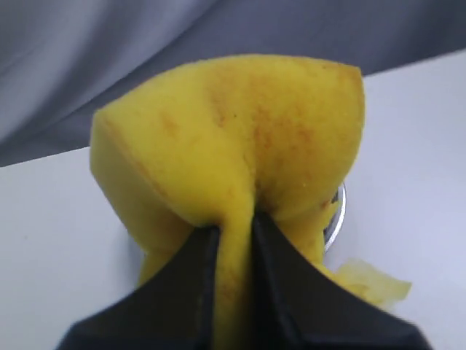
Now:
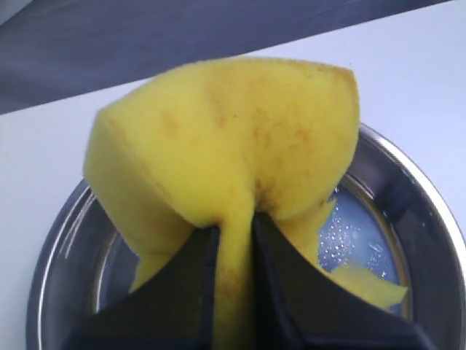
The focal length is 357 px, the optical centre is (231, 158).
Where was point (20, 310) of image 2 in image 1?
[119, 234]
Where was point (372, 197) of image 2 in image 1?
hidden
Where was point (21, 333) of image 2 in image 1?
[119, 243]
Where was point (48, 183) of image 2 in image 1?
hidden
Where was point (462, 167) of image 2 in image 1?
[360, 162]
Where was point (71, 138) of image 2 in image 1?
hidden
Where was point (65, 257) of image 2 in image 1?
hidden
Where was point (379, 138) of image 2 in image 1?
hidden
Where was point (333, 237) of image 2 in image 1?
hidden
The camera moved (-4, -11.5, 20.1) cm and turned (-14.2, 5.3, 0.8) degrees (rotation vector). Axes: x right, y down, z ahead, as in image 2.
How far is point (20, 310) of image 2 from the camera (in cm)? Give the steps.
In image 1: (119, 234)
Lens distortion: small
Without the rotation = (119, 234) rotated by (14.2, -5.3, -0.8) degrees = (85, 147)
Disparity in y = 147 - 310 = -163 px
Pixels from centre = 147 - 158 = -11 px
Depth = (focal length * move down - pixels from centre * move ahead) / disparity = (357 * (-11.5) - (-11) * 20.1) / (-163) = (-4105.5 - (-221.1)) / (-163) = -3884.4 / (-163) = 23.8 cm
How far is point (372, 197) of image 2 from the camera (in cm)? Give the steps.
In image 1: hidden, so can't triangulate
Estimated depth ~ 23.3 cm
